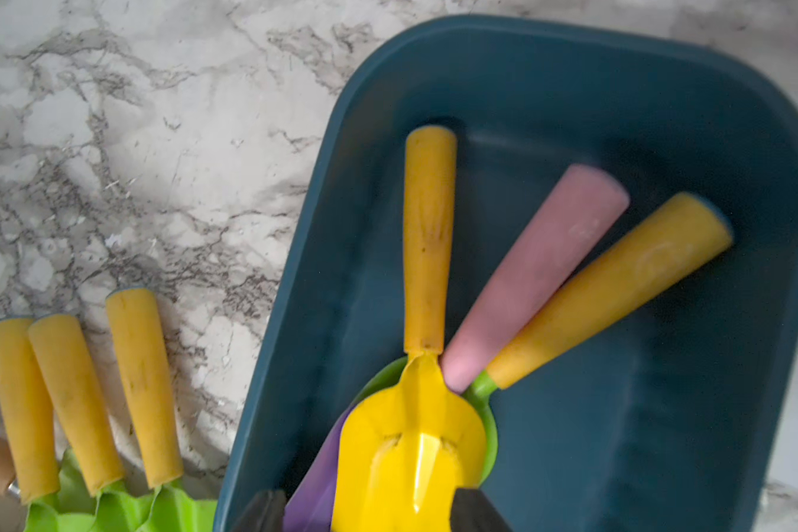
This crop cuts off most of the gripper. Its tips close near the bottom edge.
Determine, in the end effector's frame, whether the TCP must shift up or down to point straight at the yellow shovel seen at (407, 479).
down
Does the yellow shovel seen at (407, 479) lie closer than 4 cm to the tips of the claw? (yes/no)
No.
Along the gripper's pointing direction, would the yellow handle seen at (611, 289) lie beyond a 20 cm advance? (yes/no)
No.
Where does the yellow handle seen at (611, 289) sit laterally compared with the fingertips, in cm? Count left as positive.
-9.7
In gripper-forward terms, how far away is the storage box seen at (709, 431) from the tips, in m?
0.039
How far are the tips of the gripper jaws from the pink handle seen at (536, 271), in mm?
111
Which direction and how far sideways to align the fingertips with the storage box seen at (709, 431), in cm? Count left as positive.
-11.9
